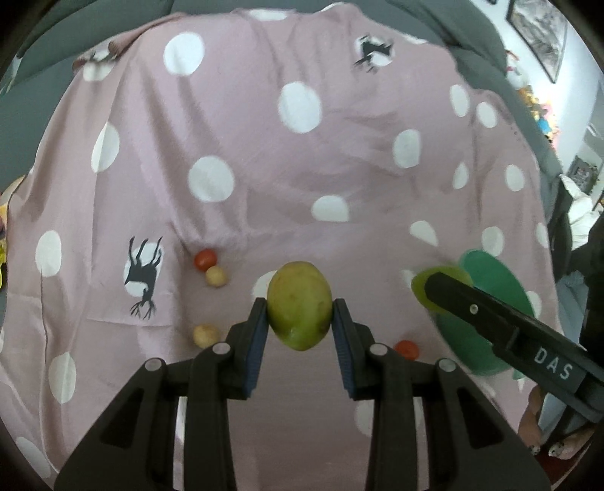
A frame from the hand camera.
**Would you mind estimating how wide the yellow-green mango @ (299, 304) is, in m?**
approx. 0.032 m

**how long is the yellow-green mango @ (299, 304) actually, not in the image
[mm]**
approx. 46 mm

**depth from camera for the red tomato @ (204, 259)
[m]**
approx. 0.261 m

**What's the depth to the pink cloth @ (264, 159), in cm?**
approx. 31.6 cm

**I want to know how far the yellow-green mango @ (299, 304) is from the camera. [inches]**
approx. 4.1 in

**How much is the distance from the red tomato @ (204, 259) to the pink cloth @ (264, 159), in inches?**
approx. 6.5 in

